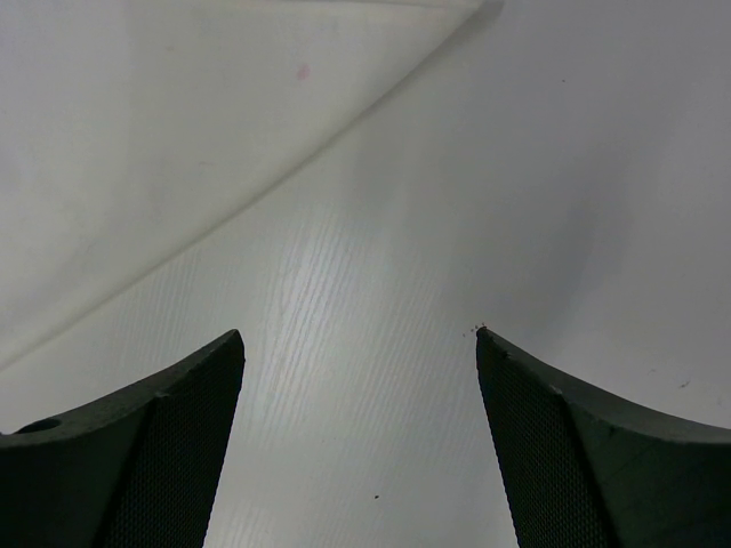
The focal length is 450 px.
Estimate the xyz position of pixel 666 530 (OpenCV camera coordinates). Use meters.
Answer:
(0.041, 0.035, 0.060)

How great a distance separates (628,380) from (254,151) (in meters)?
0.255

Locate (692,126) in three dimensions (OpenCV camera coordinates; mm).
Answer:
(164, -74, 220)

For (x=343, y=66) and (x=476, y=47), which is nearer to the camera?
(x=476, y=47)

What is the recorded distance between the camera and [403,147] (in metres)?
0.258

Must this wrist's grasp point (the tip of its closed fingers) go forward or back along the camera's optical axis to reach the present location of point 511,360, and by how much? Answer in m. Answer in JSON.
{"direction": "back", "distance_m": 0.036}

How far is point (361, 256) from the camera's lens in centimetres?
27.0

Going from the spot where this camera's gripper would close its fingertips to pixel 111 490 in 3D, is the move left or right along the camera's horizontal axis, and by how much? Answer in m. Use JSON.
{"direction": "left", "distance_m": 0.038}

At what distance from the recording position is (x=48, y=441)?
61 millimetres

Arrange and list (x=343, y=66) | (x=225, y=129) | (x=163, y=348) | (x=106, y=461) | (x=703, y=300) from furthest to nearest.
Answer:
1. (x=163, y=348)
2. (x=225, y=129)
3. (x=343, y=66)
4. (x=703, y=300)
5. (x=106, y=461)

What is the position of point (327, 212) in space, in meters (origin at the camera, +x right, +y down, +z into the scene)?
(-0.022, -0.038, 0.274)

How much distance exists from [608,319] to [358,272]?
14.0 centimetres

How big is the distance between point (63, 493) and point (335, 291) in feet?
0.717

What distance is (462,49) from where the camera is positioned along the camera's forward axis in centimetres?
24.6

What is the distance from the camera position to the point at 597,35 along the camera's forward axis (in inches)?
8.99

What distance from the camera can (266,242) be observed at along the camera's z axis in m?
0.286

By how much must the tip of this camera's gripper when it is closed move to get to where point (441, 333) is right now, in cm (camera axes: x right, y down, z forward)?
(4.7, 1.3, 11.2)

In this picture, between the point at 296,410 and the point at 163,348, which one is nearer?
the point at 296,410

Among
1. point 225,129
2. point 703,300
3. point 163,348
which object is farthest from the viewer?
point 163,348

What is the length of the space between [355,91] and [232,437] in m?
0.238

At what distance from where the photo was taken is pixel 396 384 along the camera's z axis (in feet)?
0.884

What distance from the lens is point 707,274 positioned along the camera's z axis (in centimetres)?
22.3

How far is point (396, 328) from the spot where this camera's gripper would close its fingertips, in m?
0.121

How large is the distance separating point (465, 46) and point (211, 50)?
16.1 cm

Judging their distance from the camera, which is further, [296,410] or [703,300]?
[296,410]

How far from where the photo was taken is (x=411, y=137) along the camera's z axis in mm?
257

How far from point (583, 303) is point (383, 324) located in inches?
4.39
